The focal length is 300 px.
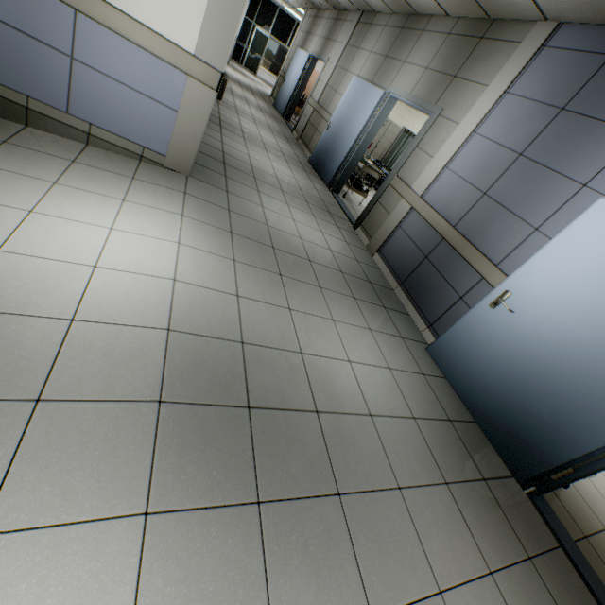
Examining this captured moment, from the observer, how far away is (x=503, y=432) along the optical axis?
274cm

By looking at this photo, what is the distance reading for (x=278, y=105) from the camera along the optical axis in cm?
1138

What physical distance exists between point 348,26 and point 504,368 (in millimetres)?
9501

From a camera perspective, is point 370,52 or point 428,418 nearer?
point 428,418

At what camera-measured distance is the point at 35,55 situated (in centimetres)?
270

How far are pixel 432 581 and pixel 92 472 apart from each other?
1810 millimetres

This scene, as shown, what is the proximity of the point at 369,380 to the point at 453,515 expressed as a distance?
105cm

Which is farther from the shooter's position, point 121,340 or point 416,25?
point 416,25

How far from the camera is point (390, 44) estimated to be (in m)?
6.06

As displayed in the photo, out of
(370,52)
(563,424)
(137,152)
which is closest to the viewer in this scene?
(563,424)

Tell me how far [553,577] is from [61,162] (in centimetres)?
515

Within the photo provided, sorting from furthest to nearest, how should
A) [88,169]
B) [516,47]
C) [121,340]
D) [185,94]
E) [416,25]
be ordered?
1. [416,25]
2. [516,47]
3. [185,94]
4. [88,169]
5. [121,340]

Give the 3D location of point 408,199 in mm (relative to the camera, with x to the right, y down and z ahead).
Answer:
(1600, -1543, 4551)

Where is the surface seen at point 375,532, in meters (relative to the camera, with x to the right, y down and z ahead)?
(0.40, 1.27, 1.67)

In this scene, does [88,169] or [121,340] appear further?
[88,169]

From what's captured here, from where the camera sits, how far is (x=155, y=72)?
9.70 feet

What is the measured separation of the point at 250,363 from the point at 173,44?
3023 mm

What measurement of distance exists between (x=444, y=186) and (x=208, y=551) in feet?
14.8

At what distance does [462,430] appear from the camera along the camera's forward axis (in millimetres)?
2789

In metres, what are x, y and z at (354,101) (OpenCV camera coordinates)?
(1.10, -4.29, 6.45)

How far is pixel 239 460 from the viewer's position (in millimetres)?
1570

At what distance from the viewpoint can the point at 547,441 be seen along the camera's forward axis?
247cm

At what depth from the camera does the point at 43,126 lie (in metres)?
3.04
